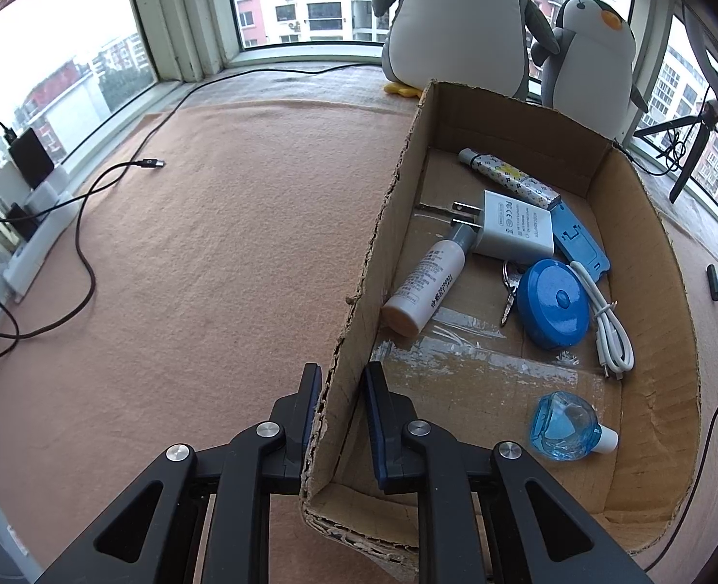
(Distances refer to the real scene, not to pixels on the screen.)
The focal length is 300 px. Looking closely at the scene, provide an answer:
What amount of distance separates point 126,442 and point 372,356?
5.73 inches

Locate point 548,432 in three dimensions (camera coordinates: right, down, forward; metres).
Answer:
(0.085, 0.061, 0.101)

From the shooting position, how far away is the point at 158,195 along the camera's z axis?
0.207m

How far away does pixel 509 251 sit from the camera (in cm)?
15.3

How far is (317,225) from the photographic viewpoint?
0.598 feet

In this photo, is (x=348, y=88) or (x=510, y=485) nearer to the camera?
(x=510, y=485)

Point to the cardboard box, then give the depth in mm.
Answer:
[373, 264], 98 mm

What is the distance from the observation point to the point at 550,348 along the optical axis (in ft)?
0.427

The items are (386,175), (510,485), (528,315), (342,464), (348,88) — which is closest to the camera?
(510,485)

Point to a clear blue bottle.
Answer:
(566, 426)

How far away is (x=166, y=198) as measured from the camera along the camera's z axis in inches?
8.00

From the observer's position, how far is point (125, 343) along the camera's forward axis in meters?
0.140

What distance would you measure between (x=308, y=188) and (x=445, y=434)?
17.9 cm

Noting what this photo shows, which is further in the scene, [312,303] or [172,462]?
[312,303]

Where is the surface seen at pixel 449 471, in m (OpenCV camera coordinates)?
(0.023, 0.044, 0.062)

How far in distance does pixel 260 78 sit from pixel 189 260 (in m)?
0.343

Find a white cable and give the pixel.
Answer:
(605, 316)

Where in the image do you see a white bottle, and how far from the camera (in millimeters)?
(425, 288), 131 millimeters

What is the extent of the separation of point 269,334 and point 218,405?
1.76 inches

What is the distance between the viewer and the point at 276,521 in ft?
0.331

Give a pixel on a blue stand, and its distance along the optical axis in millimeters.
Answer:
(578, 237), 165 millimeters

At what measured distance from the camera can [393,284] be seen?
6.17 inches

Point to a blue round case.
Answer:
(551, 302)
